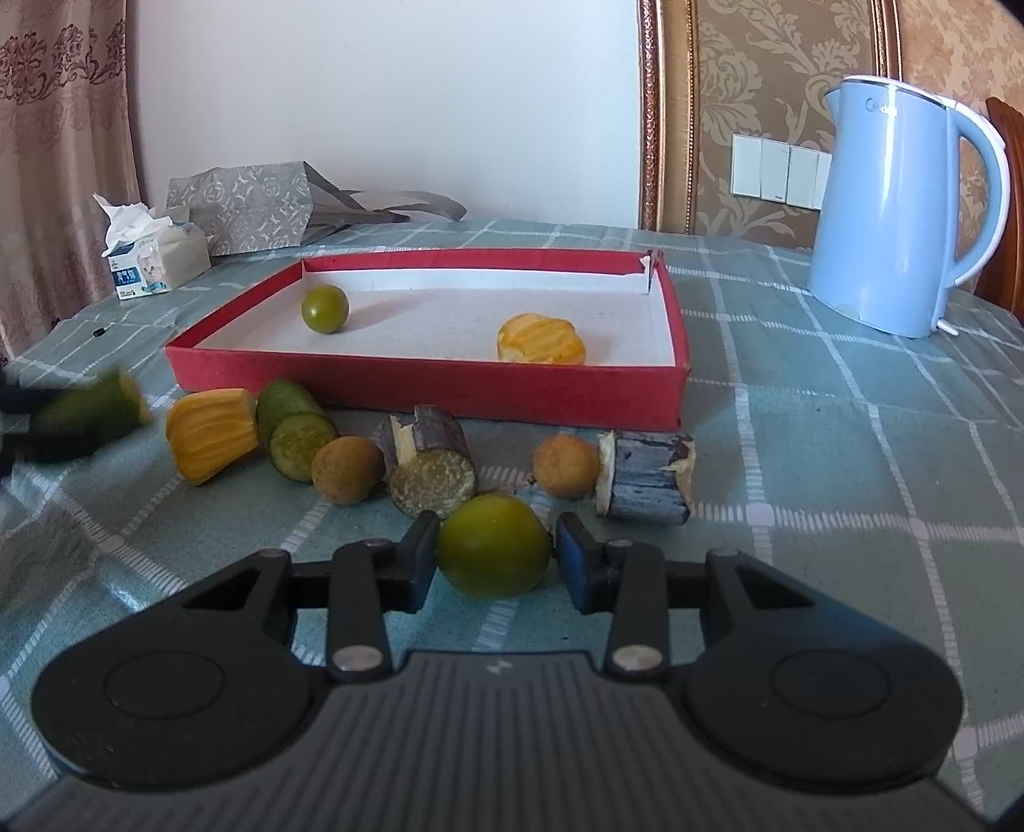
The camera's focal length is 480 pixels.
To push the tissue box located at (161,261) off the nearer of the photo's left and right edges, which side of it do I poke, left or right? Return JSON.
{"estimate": "right"}
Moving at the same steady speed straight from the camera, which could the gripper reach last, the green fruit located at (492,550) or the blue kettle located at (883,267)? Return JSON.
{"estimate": "the blue kettle"}
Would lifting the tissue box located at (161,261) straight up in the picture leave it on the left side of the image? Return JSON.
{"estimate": "yes"}
